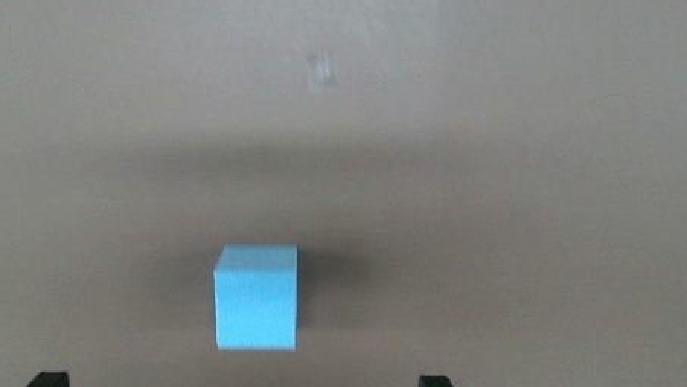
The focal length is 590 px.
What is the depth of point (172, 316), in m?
0.503
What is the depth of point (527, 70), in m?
0.450
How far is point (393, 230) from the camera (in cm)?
48.0
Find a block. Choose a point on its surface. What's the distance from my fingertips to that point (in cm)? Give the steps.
Where the fingertips would meet: at (246, 386), depth ≈ 16.4 cm
Block: at (256, 300), depth ≈ 42.9 cm
Forward = object depth - fingertip depth = 42.9 - 16.4 = 26.5 cm
Right of the fingertips ≈ -0.9 cm
Down from the fingertips ≈ 3.8 cm
Distance = √(forward² + right² + down²) = √(26.5² + (-0.9)² + 3.8²) = 26.8 cm
